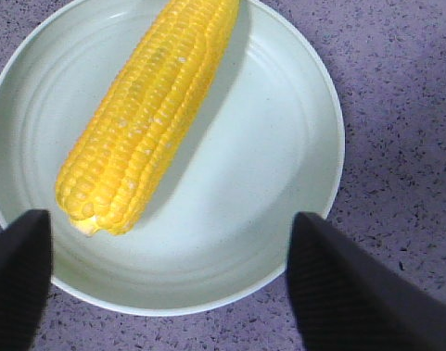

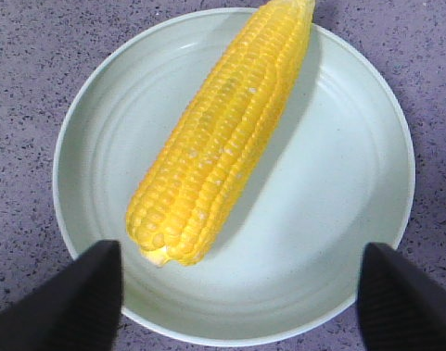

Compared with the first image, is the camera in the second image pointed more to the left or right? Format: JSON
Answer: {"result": "left"}
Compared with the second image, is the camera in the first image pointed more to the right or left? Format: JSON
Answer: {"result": "right"}
